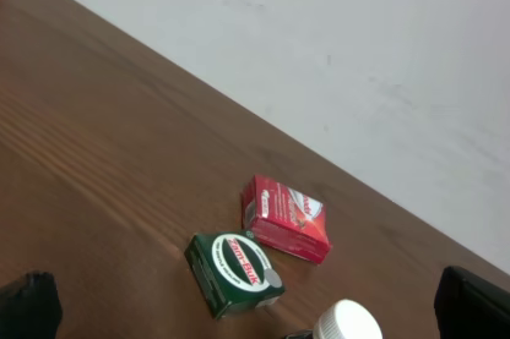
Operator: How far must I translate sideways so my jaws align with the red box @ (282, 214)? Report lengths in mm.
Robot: 41 mm right
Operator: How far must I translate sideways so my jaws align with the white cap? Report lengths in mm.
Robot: 53 mm right
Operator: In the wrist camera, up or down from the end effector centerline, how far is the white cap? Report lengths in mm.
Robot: 94 mm down
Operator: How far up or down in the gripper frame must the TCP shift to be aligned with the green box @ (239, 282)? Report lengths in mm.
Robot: 151 mm down
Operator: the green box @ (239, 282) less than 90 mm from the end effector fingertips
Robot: Nope
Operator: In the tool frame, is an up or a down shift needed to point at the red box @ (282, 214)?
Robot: Down
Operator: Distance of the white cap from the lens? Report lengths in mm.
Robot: 192 mm
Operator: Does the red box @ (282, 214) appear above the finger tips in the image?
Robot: Yep
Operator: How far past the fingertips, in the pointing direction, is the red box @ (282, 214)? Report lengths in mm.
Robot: 246 mm
